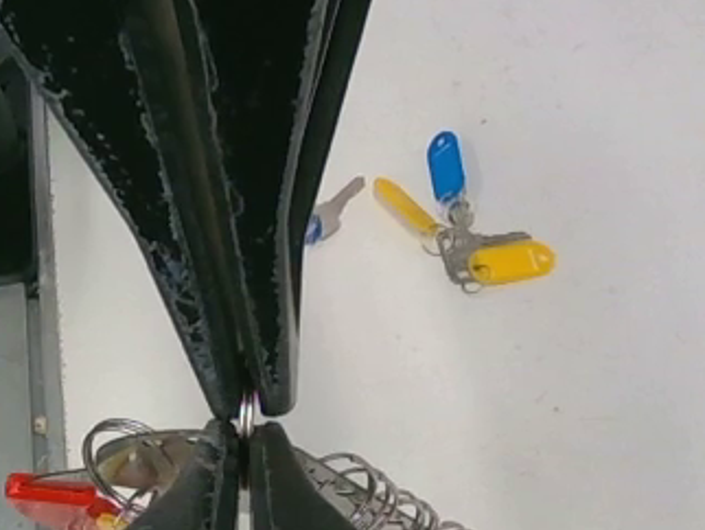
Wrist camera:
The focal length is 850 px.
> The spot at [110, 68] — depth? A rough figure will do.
0.10 m.
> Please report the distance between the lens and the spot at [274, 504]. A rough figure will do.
0.10 m.
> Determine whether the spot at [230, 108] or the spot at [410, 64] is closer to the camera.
The spot at [230, 108].
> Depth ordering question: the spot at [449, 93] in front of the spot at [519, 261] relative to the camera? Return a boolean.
False
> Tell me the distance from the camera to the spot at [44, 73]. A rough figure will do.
0.10 m.
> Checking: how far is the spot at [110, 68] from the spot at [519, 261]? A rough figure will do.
0.41 m.
